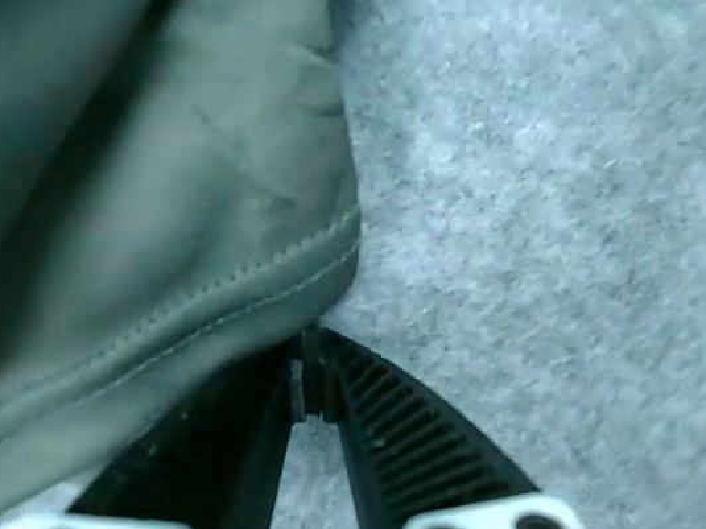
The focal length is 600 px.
Seen from the camera, the surface at (190, 49) lies at a depth of 8.8 centimetres.
The camera sees the surface at (230, 284) at a depth of 9.5 centimetres.
From the surface at (190, 49) to the surface at (230, 284) it is 3.6 centimetres.
The surface at (393, 246) has a depth from the camera of 11.4 centimetres.
The 3D distance between the surface at (172, 422) and the surface at (636, 281) comes to 9.3 centimetres.
